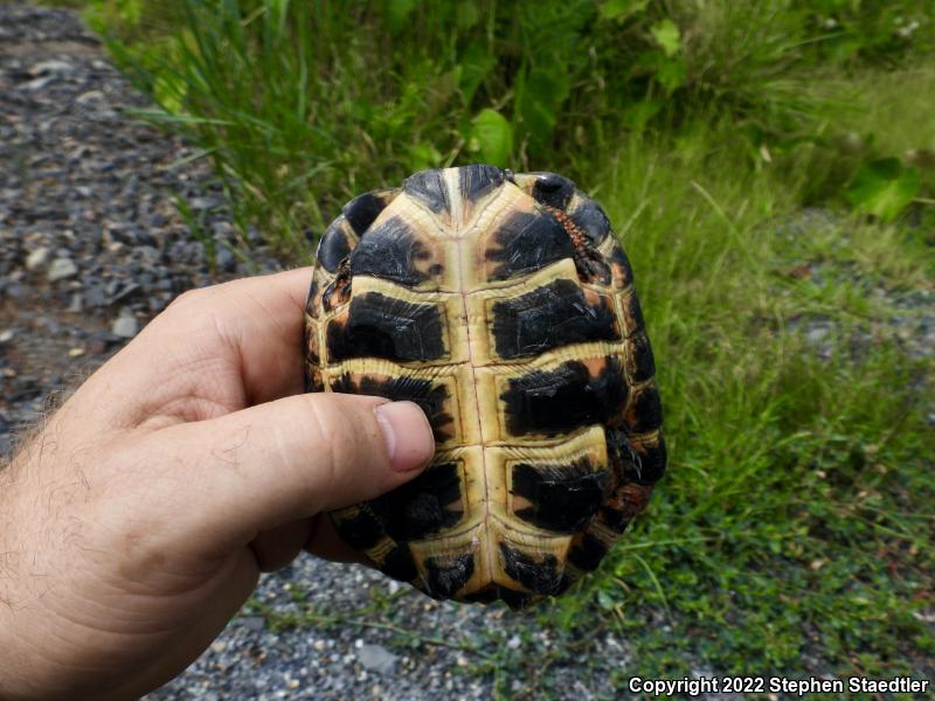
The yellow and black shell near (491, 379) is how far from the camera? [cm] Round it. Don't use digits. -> twenty-nine centimetres
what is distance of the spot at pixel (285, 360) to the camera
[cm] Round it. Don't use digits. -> thirty-seven centimetres
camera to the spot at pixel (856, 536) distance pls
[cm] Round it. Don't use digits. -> forty-three centimetres
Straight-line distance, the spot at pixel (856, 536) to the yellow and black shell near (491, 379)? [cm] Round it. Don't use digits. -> twenty-two centimetres
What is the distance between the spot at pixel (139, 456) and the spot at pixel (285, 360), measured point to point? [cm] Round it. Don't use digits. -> ten centimetres
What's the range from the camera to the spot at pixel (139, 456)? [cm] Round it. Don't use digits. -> twenty-eight centimetres
